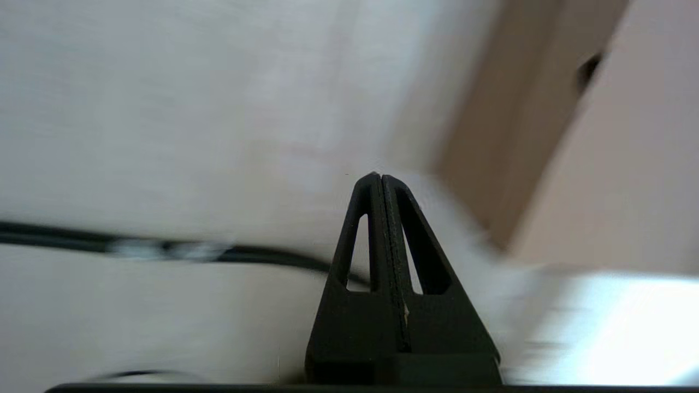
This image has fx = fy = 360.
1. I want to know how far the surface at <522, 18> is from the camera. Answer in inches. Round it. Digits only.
13
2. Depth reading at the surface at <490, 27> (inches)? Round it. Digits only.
14
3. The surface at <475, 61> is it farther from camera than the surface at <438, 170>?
nope
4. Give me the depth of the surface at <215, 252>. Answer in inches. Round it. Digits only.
16
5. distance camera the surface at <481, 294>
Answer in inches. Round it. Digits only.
22
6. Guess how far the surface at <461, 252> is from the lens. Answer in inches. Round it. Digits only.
20
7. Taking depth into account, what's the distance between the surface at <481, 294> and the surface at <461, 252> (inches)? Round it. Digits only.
5
